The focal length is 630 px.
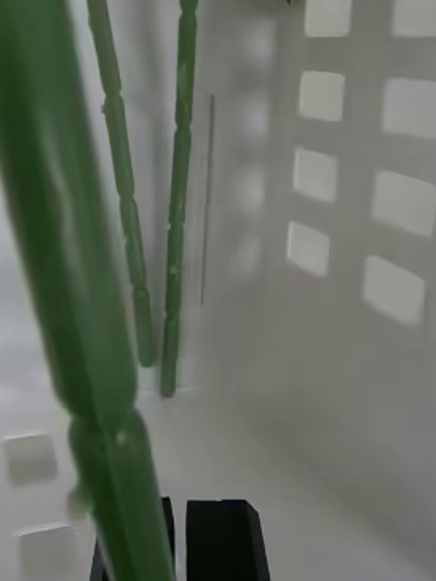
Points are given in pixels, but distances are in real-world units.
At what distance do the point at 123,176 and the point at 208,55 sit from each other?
4.6cm

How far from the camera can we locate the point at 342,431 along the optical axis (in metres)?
0.202

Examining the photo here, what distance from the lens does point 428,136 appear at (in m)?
0.157

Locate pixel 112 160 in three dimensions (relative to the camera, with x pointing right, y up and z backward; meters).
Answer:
(-0.032, 0.040, -0.188)

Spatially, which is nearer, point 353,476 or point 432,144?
point 432,144

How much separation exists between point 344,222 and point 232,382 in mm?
74

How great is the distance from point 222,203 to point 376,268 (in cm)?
5.6

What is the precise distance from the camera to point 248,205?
0.213 m

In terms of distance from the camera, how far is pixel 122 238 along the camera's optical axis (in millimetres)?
199

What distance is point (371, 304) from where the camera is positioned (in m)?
0.185

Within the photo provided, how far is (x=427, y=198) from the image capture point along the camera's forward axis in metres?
0.162

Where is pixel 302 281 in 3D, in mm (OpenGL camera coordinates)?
(27, 3, -209)

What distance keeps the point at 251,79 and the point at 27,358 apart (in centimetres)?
11.6

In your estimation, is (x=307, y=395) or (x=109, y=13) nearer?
(x=109, y=13)

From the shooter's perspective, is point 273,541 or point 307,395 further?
point 307,395

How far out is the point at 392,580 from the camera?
0.568 feet

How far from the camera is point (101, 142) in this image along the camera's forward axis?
0.186m

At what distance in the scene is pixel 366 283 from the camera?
0.185 m

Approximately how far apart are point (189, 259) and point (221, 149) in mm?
38

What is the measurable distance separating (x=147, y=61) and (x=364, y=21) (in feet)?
0.208

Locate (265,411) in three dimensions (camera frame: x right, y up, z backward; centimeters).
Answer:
(1.6, -4.0, -22.3)
